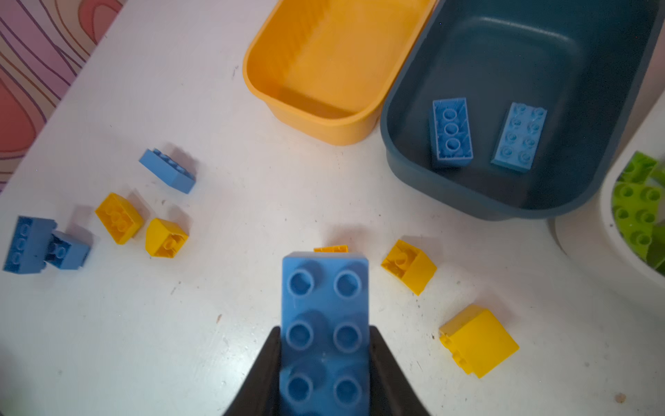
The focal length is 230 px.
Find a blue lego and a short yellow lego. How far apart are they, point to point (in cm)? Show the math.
Blue lego: pixel (525, 120), depth ~ 23.5 cm
Short yellow lego: pixel (479, 343), depth ~ 18.2 cm
Difference across the image ~ 20.0 cm
Depth difference = 23.5 - 18.2 = 5.3 cm
Distance = sqrt(difference across the image**2 + depth difference**2) = sqrt(20.0**2 + 5.3**2) = 20.7 cm
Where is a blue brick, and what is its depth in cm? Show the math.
Location: (324, 373)
Edges: (281, 334), (369, 334)
Apparent size = 369 - 281 = 88 px
Actual size ~ 3.0 cm
Depth = focal length * actual size / apparent size = 230 * 3.0 / 88 = 7.8 cm
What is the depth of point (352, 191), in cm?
26.5
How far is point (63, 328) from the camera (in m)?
0.295
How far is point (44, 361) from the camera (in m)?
0.289
